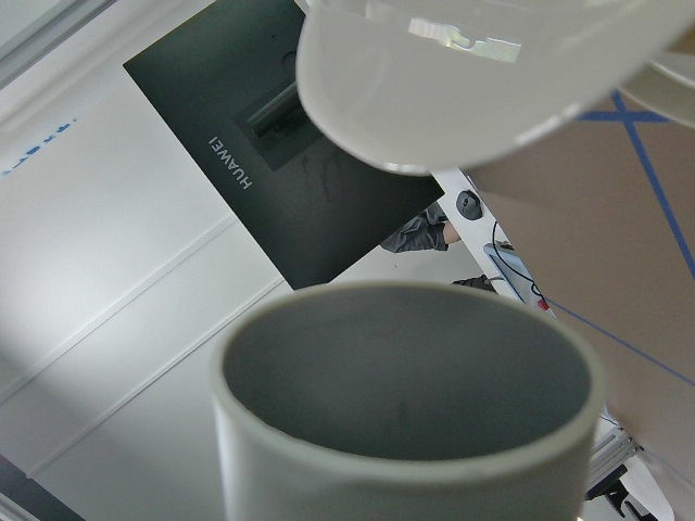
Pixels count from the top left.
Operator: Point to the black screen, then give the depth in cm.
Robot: (272, 163), 87.0 cm
